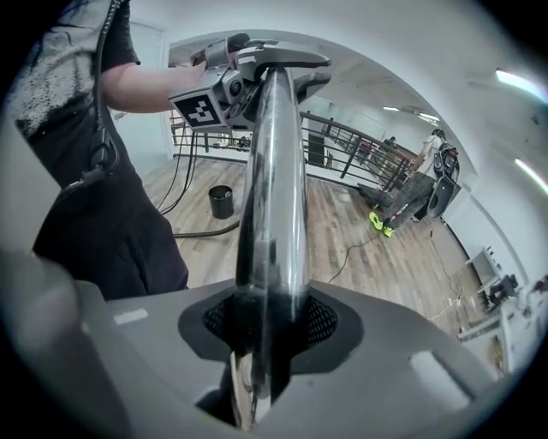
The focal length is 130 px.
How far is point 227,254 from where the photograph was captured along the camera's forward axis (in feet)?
3.098

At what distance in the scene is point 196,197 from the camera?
4.378 ft

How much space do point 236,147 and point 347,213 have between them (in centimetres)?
221.2

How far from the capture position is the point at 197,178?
161.1cm

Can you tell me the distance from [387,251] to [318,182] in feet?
4.861

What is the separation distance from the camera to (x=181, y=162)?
1.884 metres

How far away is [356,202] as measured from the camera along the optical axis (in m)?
1.924

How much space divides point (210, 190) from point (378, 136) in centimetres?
816.5

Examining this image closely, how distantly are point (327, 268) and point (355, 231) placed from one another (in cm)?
70.9

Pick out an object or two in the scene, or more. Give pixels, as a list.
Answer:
- chrome wand (275, 189)

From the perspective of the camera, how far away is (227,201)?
1.106m

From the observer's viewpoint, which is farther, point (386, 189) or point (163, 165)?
point (386, 189)

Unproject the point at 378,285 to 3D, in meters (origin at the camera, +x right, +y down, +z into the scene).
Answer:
(0.965, 0.652, 0.940)

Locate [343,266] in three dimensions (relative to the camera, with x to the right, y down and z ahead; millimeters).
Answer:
(619, 457, 1046)

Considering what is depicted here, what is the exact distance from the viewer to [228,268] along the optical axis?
0.863 m

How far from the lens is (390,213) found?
1338 millimetres

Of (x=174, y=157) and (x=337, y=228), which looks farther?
(x=174, y=157)

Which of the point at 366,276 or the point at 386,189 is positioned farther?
the point at 386,189
